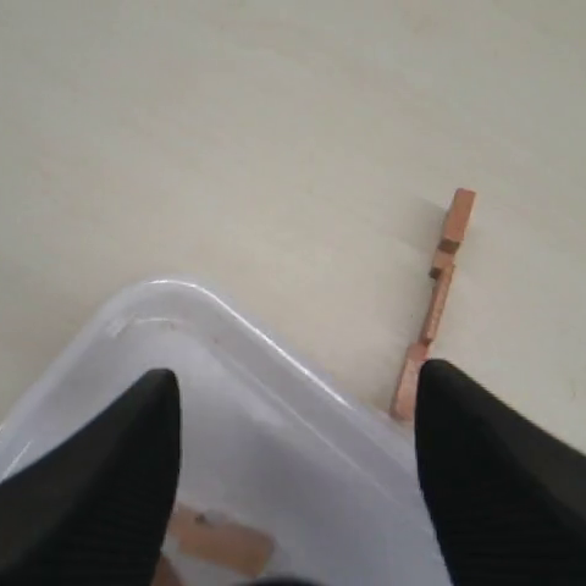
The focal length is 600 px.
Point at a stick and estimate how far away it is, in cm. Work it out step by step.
Location: (435, 307)
Opposite edges: (399, 420), (465, 189)
Size in the image = √((465 − 399)² + (420 − 189)²) = 240 px
Physical size ≈ 8.0 cm
Distance from the camera = focal length × physical size / size in the image = 600 × 8.0 / 240 = 20.0 cm
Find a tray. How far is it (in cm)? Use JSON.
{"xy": [192, 354], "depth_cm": 21.2}
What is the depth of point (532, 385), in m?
0.20
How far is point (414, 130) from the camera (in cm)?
22.5
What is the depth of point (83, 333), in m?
0.22
